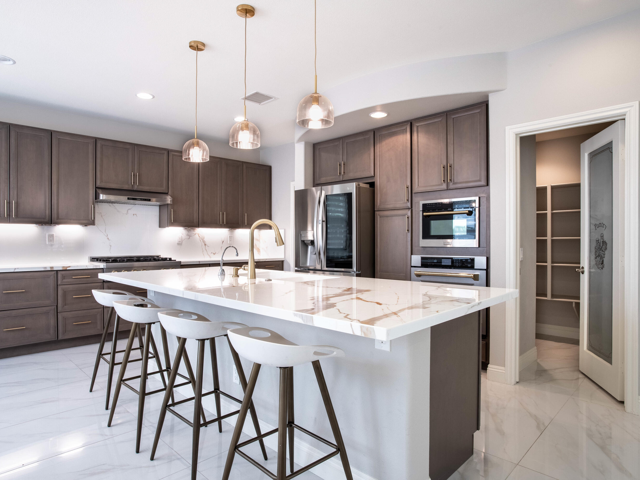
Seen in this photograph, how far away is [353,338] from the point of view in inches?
66.6

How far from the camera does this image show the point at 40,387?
2.97 metres

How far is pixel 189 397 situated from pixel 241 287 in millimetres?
1012

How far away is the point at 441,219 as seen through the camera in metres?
3.65

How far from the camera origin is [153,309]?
224 cm

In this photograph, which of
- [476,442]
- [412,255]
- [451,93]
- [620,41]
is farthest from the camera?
[412,255]

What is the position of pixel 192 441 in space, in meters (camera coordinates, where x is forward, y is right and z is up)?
(2.19, -0.72, -1.14)

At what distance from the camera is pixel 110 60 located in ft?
10.2

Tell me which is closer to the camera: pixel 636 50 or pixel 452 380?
pixel 452 380

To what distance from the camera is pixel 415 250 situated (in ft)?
12.6

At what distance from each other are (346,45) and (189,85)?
5.18 feet

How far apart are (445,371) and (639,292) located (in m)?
1.72

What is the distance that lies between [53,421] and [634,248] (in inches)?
153

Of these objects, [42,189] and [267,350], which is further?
[42,189]

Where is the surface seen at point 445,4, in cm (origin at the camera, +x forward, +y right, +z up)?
(247, 79, 148)

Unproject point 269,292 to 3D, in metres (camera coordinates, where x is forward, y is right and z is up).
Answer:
(1.89, -0.25, -0.26)

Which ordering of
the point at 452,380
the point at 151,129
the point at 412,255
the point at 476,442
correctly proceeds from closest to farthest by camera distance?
the point at 452,380 < the point at 476,442 < the point at 412,255 < the point at 151,129

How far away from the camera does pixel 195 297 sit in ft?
6.13

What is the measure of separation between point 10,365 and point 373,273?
142 inches

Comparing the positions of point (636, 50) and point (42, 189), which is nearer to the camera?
point (636, 50)

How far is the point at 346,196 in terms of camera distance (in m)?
4.17

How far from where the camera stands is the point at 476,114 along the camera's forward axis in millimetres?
3433

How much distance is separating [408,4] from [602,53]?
1407 millimetres
